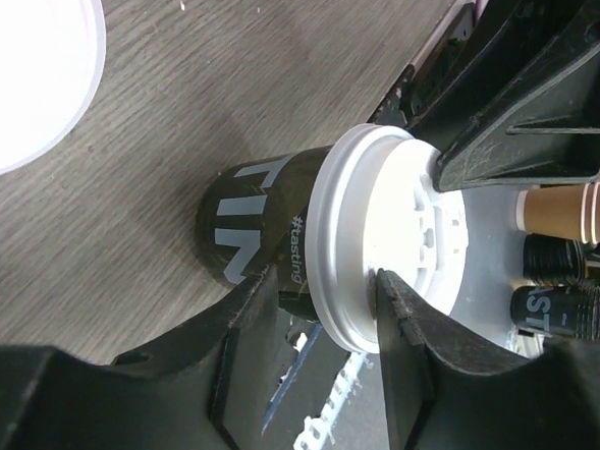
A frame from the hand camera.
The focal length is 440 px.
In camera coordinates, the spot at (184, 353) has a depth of 3.0 inches.
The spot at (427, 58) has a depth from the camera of 15.5 inches.
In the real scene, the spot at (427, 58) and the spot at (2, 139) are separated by 14.3 inches, point to point.
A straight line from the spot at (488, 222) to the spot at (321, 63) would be 14.6 inches long.
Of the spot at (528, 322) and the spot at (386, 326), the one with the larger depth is the spot at (528, 322).
